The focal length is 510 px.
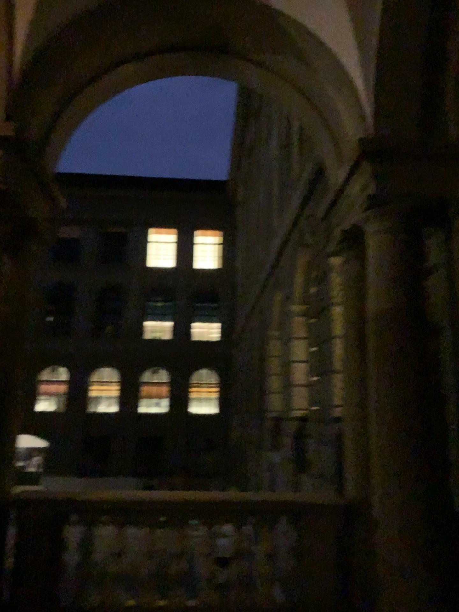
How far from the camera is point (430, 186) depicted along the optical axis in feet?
12.3

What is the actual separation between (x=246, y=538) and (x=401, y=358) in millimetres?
1801

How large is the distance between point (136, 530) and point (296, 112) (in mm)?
3904

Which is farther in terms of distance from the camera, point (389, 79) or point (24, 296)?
point (24, 296)

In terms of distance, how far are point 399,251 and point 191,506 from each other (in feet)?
7.92

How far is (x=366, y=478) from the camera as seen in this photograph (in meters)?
3.77

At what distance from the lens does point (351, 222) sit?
155 inches

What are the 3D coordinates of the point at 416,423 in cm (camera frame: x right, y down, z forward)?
(122, 80, 332)

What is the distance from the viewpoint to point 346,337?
4215 millimetres

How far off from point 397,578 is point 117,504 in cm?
198

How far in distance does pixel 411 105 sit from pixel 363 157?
509mm

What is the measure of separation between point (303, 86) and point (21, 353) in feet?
10.9

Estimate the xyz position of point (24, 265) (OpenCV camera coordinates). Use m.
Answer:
(-1.69, -0.28, 4.22)

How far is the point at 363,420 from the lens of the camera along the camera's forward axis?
3773 mm

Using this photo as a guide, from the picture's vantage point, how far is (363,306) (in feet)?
11.9

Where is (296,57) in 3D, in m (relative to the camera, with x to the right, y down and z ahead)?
(0.56, -2.00, 4.22)

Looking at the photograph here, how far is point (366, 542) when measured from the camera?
3738 mm

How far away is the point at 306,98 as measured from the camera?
4.59 metres

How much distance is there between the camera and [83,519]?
3.80 metres
